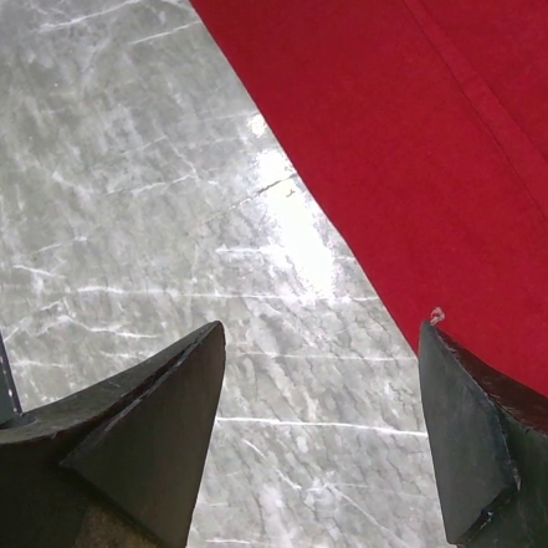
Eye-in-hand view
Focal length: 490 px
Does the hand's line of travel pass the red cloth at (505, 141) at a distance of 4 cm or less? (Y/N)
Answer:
N
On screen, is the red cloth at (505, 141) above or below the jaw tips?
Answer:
The red cloth at (505, 141) appears above the jaw tips in the shot.
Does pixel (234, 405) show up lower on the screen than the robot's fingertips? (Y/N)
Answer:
Y.
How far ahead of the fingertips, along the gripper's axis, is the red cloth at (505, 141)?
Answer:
Something like 0.137 m.
